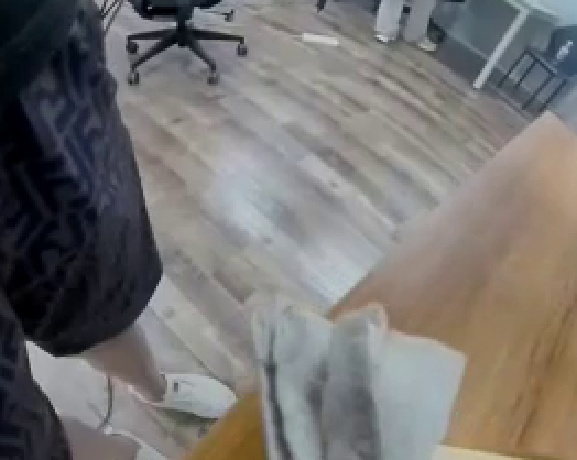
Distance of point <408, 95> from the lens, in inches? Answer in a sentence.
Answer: Relative to the camera, point <408, 95> sits at a depth of 80.6 in.
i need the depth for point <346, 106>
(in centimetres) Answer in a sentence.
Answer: The depth of point <346, 106> is 180.4 cm.
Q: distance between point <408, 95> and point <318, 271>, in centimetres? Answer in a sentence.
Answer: Measured point to point, point <408, 95> and point <318, 271> are 149.4 cm apart.
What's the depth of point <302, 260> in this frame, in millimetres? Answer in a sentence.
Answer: From the viewpoint of this photo, point <302, 260> is 1152 mm away.
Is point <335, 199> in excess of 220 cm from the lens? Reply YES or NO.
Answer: NO
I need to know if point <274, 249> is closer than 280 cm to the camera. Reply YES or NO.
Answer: YES
